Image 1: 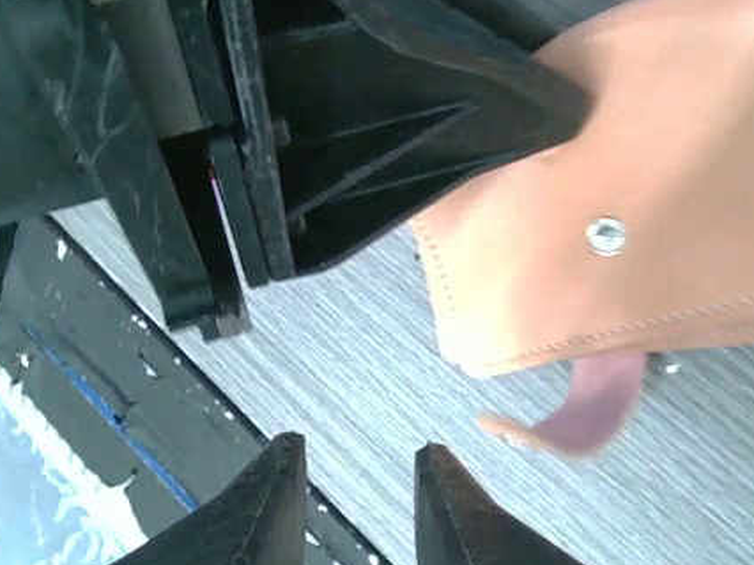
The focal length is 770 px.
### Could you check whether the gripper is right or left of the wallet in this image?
left

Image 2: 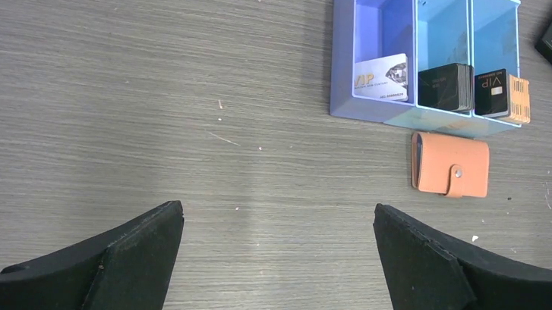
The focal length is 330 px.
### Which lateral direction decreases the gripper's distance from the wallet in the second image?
right

